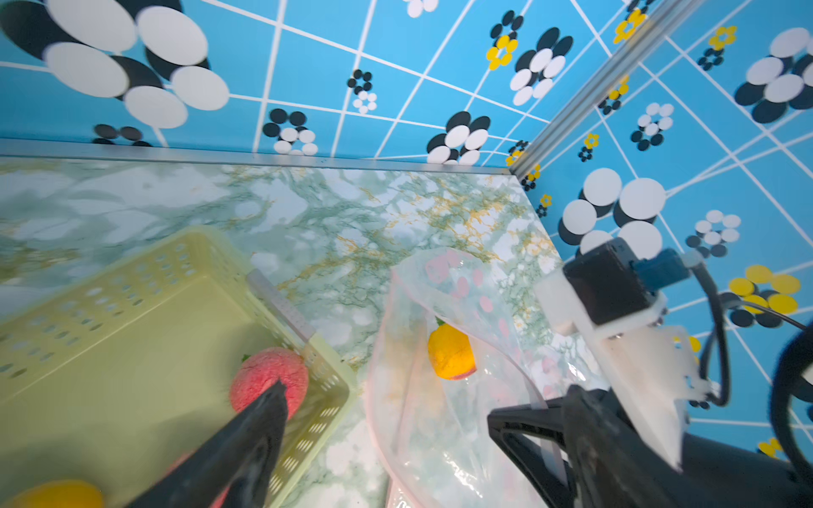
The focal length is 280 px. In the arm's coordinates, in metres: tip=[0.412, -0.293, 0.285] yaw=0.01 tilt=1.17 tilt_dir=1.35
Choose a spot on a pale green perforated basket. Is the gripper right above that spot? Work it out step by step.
Pale green perforated basket: pixel (123, 357)
Where the gripper would land: (306, 440)
Offset right in the image ≈ -0.161 m
Offset up in the image ≈ 0.058 m
Image right, in the arm's axes = (cos(yaw), sin(yaw)) = (cos(0.01), sin(0.01)) = (1.000, 0.010)
Image up, in the arm's axes = (-sin(yaw), cos(yaw)) = (-0.010, 1.000)
Move = offset right × image right + offset up × image up = -0.161 × (1.000, 0.010) + 0.058 × (-0.010, 1.000) = (-0.162, 0.056) m
New position = tip + move = (0.412, -0.293) + (-0.162, 0.056) = (0.250, -0.237) m
Distance to move = √((-0.162)² + 0.056²) = 0.171 m
Lined up (within 0.02 m)? 0.171 ≥ 0.02, so no
